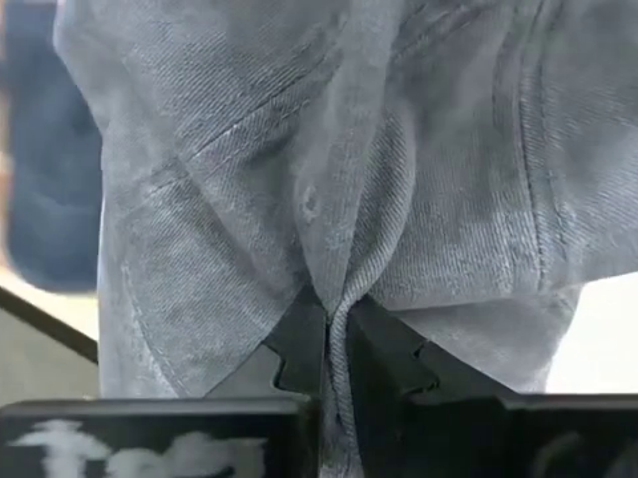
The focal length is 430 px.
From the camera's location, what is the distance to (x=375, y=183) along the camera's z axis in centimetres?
10.1

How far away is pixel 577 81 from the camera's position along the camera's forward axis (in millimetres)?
112

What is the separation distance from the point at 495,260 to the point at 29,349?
443mm

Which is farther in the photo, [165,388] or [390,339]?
[165,388]

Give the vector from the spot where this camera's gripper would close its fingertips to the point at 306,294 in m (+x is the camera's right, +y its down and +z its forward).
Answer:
(-0.009, -0.006, -0.009)

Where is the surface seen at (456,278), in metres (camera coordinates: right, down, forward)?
(0.034, 0.010, 0.109)

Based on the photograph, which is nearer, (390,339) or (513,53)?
(390,339)

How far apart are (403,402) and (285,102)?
78mm

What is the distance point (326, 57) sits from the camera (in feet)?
0.35

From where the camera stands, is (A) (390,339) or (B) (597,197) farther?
(B) (597,197)

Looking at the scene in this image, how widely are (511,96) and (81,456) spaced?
116 millimetres

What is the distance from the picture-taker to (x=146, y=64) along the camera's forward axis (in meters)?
0.12

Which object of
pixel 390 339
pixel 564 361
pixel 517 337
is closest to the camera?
pixel 390 339

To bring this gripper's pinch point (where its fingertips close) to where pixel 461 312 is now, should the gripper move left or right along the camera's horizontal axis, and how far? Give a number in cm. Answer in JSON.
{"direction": "right", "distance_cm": 3.2}

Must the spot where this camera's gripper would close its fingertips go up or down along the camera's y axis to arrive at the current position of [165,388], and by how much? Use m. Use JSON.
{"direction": "down", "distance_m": 0.025}

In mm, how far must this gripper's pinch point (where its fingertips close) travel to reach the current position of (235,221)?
36

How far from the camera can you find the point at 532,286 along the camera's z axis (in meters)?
0.11

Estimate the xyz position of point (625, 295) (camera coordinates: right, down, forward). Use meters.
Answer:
(0.190, 0.035, 0.275)

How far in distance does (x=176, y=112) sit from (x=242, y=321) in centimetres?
6.0

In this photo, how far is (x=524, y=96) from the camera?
11.1 centimetres

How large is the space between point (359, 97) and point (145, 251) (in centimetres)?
7.3

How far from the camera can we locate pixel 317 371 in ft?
0.22

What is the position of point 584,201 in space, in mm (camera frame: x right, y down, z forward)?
(66, -9, 110)

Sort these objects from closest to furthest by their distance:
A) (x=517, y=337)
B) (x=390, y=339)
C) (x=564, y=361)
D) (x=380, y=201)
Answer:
1. (x=390, y=339)
2. (x=380, y=201)
3. (x=517, y=337)
4. (x=564, y=361)

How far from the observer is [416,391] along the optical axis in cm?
6.1

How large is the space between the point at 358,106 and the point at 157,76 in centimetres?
5.8

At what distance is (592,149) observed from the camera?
11.0 centimetres
